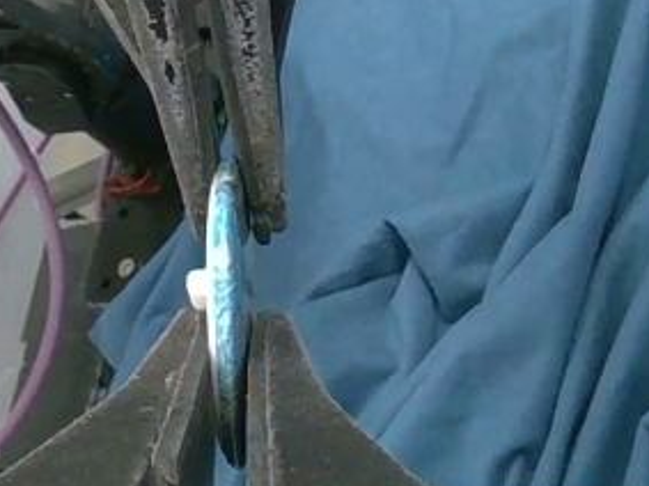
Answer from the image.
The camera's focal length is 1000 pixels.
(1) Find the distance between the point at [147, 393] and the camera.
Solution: 10.5 centimetres
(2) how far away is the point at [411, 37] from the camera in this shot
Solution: 47.5 centimetres
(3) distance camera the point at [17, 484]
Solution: 8.0 centimetres
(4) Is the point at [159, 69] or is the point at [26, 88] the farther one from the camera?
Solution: the point at [26, 88]
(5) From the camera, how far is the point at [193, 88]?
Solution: 13.5 centimetres
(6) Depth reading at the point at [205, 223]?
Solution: 14.3 centimetres
